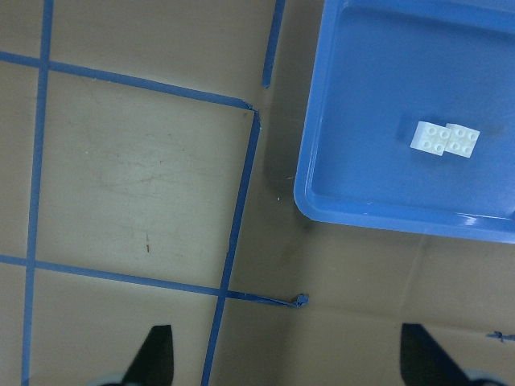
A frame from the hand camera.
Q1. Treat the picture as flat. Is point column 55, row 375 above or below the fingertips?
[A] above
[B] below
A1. B

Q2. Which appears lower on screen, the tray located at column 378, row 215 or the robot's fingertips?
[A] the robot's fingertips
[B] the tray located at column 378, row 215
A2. A

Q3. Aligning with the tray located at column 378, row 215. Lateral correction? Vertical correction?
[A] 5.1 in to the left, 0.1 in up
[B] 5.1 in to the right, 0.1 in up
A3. B

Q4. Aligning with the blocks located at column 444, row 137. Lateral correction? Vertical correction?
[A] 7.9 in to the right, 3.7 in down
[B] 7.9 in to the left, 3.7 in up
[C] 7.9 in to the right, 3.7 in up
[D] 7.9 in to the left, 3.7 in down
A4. C

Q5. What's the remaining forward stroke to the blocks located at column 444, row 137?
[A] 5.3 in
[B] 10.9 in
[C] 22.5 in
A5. B

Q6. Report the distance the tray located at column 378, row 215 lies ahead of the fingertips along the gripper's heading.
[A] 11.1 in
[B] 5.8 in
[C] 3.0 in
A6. A

